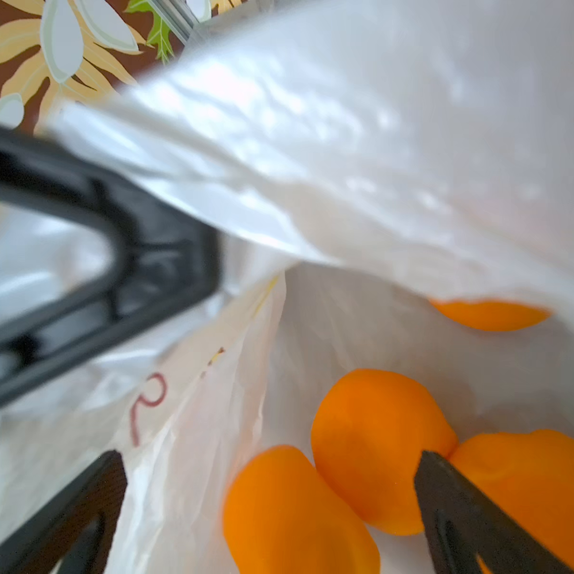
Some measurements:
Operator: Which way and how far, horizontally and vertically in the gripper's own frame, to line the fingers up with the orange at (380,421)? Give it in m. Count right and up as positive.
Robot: (0.055, -0.039)
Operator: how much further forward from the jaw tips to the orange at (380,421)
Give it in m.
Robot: 0.053
